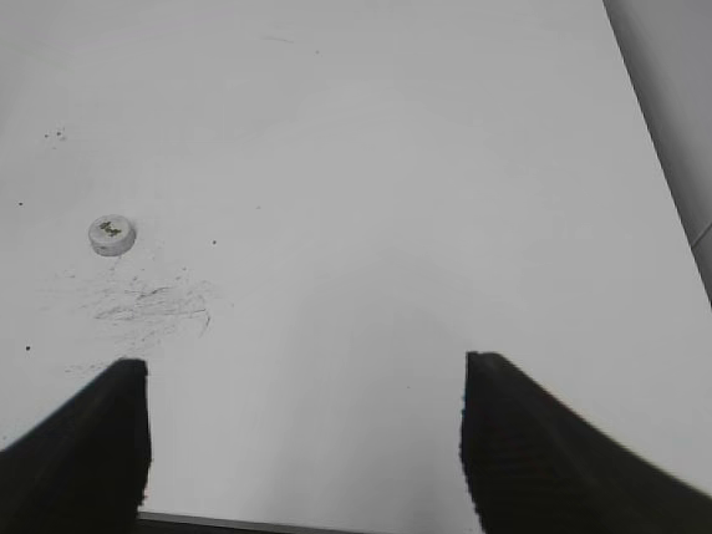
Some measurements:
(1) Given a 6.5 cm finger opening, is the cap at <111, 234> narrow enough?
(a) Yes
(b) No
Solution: a
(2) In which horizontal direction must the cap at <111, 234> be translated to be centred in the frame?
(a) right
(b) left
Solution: a
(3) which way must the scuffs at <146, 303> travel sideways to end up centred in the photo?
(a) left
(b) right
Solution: b
